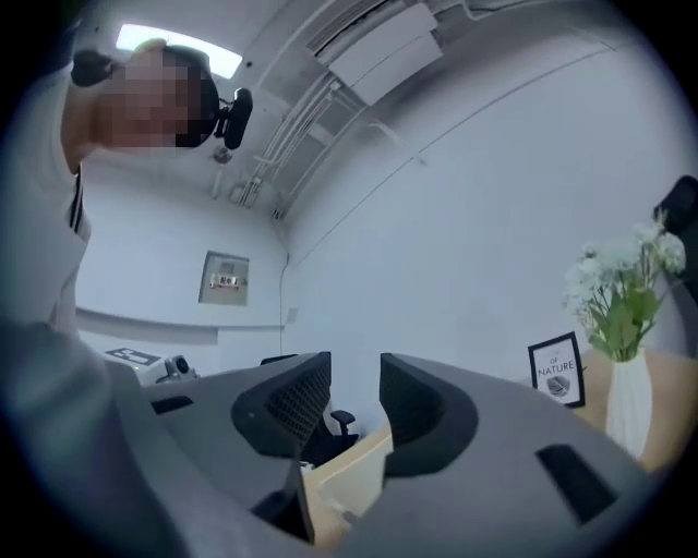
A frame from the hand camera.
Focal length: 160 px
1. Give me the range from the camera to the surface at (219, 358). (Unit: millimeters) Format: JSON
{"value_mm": 1087}
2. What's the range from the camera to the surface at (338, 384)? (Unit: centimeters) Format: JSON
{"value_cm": 104.2}
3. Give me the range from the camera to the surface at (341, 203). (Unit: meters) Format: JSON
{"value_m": 1.277}
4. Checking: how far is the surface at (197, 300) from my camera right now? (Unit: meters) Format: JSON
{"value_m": 1.116}
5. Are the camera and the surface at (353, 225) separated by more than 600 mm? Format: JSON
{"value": true}
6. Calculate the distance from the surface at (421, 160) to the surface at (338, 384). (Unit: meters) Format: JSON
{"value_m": 1.541}
